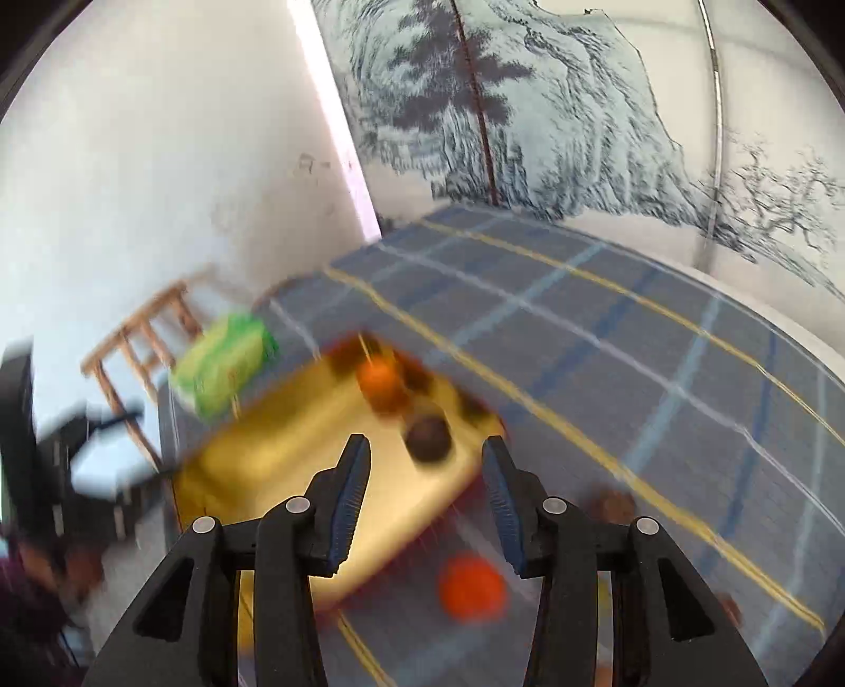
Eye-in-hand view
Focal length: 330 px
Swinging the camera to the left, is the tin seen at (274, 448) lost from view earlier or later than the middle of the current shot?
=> later
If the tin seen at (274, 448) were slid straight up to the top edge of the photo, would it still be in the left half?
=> yes
